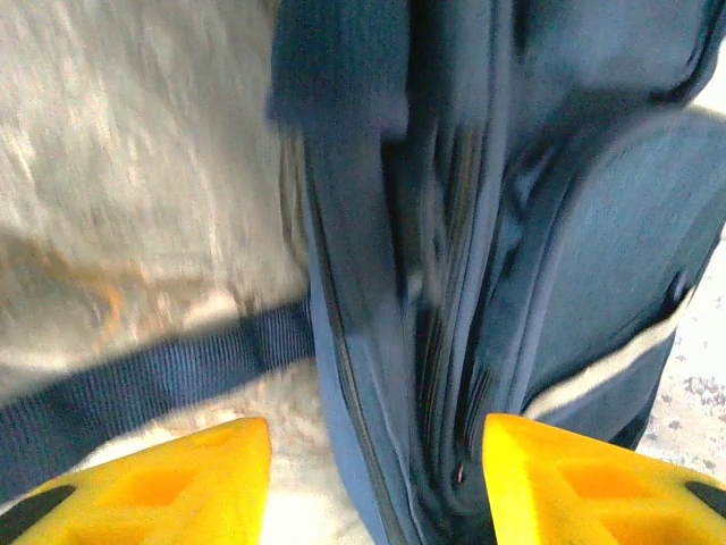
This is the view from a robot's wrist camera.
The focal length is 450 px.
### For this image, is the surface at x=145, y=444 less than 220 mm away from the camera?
yep

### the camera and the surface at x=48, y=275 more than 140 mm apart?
nope

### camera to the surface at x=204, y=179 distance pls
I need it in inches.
about 4.8 in

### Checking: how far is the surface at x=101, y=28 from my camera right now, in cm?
about 9.6 cm

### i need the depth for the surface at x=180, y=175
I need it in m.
about 0.117 m

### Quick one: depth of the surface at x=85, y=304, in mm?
about 109 mm

